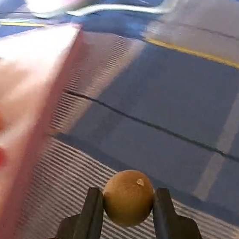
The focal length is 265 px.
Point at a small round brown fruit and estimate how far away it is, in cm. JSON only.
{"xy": [127, 198], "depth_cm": 11.2}
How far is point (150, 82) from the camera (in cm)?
25.4
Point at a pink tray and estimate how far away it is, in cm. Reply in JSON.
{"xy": [43, 122], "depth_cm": 22.5}
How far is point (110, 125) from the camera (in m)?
0.227
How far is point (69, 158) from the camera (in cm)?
20.9
